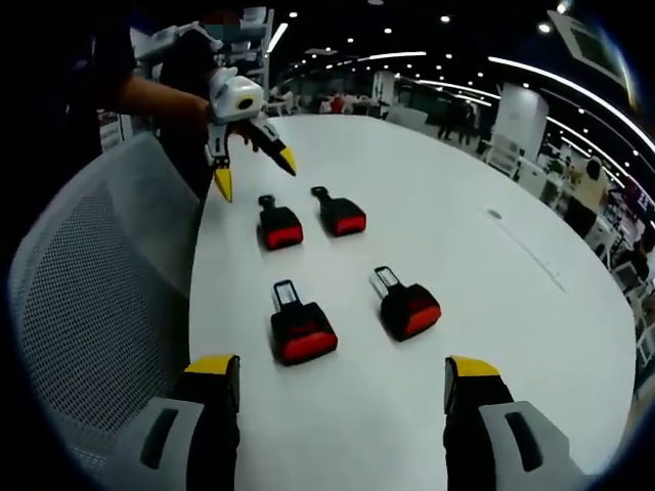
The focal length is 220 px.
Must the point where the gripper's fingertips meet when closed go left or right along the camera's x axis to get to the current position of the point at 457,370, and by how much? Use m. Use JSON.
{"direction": "right", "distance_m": 0.059}

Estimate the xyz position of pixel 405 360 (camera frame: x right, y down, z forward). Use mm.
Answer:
(68, 102, 180)

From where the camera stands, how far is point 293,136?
0.807 metres

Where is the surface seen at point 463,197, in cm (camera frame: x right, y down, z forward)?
(32.5, -13.9, 46.8)

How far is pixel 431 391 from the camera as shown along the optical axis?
0.155 m

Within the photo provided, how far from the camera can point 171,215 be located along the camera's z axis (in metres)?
0.304

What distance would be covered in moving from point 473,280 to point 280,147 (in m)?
0.348

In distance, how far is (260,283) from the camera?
0.238 meters

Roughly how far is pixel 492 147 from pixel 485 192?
2.878 m

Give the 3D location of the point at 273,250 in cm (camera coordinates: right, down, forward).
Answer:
(-8.1, -0.3, 28.0)

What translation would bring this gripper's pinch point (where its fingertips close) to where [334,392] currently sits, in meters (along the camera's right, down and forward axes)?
(-0.004, 0.056, 0.031)

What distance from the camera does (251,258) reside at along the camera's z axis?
0.267m

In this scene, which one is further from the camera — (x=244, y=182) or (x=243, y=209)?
(x=244, y=182)

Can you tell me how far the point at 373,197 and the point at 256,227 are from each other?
0.227 metres

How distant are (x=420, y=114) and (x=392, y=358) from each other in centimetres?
163.3

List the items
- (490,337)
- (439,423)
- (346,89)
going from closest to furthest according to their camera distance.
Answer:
(439,423)
(490,337)
(346,89)

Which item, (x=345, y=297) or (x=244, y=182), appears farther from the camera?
(x=244, y=182)

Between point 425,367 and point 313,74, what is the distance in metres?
6.386

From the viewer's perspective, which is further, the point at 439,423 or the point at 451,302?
the point at 451,302

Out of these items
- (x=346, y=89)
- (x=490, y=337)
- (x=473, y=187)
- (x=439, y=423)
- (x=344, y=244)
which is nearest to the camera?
(x=439, y=423)

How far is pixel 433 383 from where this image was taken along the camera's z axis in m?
0.161

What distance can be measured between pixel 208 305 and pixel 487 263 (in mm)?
400

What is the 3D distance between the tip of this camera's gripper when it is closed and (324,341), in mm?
47

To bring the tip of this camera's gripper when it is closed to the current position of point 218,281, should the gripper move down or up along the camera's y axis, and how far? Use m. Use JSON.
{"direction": "up", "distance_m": 0.027}

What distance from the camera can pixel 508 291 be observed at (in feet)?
0.809

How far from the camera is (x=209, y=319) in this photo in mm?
195

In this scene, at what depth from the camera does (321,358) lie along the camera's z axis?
179 millimetres
